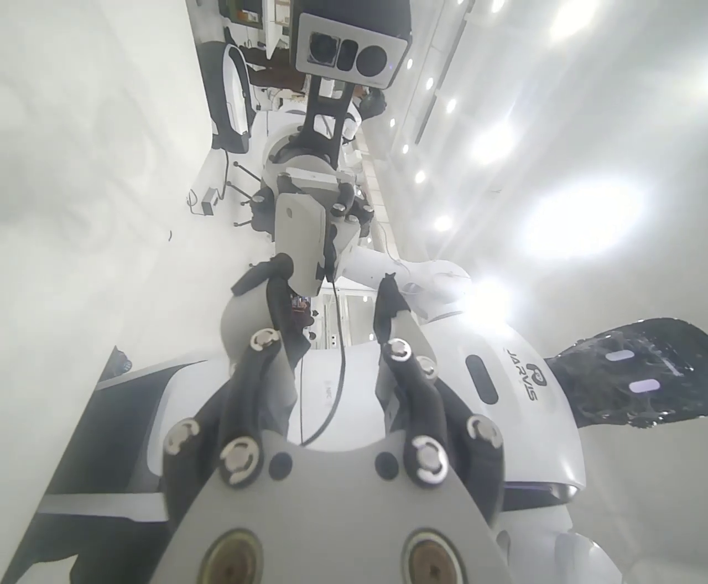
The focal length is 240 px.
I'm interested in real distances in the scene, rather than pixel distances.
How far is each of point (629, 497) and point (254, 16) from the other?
6.184 m

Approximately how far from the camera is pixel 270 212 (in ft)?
0.533

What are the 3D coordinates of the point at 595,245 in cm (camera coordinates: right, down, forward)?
(322.5, -56.1, 312.1)

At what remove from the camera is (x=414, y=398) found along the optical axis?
0.235 ft

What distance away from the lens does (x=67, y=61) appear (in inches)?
8.39

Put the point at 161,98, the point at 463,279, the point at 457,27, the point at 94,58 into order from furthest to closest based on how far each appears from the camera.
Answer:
the point at 457,27 → the point at 463,279 → the point at 161,98 → the point at 94,58

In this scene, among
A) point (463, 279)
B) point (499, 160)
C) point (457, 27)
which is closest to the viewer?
point (463, 279)

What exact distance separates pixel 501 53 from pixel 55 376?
20.130 ft

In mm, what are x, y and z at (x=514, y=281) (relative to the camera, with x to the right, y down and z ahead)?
(2827, -137, 4017)

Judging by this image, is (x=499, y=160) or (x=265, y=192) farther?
(x=499, y=160)

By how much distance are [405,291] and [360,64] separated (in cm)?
47.4

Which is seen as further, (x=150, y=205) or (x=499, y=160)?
(x=499, y=160)

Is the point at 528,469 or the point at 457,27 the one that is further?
the point at 457,27

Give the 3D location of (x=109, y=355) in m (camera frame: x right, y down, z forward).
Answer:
(-0.258, 0.073, 0.275)

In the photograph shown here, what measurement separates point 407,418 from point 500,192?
204.16 inches

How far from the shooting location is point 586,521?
2843 millimetres

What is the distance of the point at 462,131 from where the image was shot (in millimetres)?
4705

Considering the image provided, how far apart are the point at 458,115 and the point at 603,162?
2.681 metres

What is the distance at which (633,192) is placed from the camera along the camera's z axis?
2.794 m

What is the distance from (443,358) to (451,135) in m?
5.941

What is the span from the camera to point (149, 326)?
60.32 inches

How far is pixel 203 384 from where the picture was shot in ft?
1.179

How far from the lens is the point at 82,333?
0.785ft
